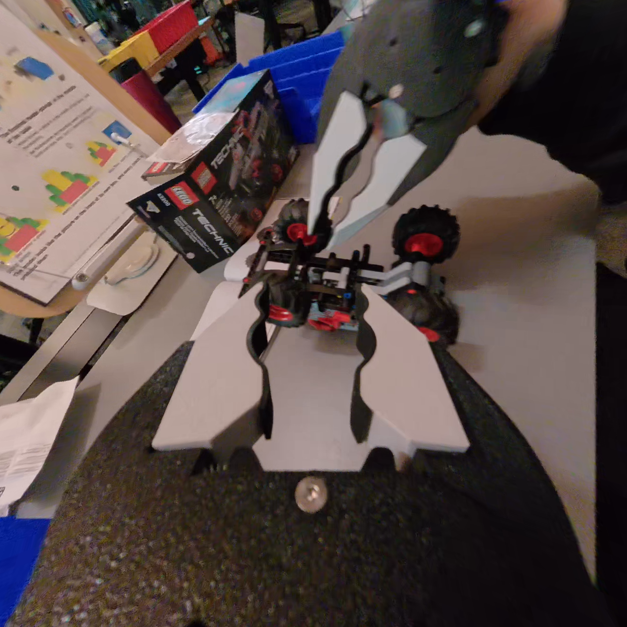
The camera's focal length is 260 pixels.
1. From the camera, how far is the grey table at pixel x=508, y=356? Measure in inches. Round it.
9 in.
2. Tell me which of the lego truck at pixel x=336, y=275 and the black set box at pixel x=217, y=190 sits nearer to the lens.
The lego truck.
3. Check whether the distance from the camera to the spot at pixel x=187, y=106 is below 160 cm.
No.
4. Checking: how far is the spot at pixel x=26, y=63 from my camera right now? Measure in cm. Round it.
33 cm.
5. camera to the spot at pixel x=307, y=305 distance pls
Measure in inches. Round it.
9 in.
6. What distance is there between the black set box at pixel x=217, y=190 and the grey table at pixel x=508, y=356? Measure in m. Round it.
0.40 m.
